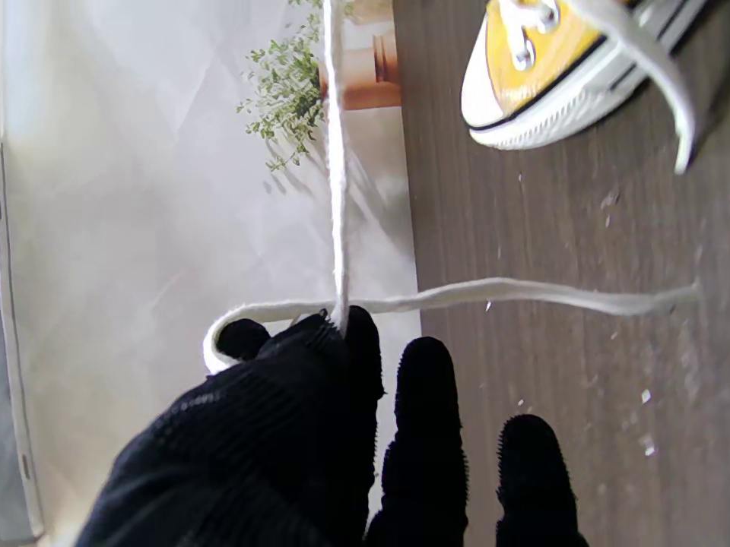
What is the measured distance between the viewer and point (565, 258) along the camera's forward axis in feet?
0.746

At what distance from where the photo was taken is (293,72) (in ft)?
1.809

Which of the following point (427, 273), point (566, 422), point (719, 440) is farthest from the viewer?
point (427, 273)

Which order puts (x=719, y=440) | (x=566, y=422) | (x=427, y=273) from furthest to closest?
(x=427, y=273), (x=566, y=422), (x=719, y=440)

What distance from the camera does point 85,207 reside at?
0.498 meters

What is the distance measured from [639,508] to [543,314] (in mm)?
99

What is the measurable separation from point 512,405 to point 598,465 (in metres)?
0.078

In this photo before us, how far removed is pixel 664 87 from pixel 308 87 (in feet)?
1.544

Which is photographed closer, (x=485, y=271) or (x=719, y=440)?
(x=719, y=440)

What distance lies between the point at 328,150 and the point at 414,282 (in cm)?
20.6

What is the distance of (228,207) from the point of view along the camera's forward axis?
52.8cm

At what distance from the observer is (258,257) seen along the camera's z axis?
20.91 inches

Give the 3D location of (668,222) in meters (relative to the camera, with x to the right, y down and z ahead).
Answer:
(0.109, -0.018, 0.167)

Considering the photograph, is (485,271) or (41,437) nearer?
(485,271)

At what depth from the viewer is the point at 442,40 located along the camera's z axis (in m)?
0.387

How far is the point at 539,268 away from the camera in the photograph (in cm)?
24.9

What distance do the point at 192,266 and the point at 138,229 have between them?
0.276ft

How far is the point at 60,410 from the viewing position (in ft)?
1.577

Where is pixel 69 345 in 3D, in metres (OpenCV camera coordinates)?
(-0.381, 0.092, 0.486)

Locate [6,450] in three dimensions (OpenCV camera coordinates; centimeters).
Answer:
(-46.3, 22.9, 46.7)

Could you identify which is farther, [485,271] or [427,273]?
[427,273]

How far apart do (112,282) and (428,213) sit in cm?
40.0

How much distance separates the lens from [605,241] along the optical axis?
0.651 feet
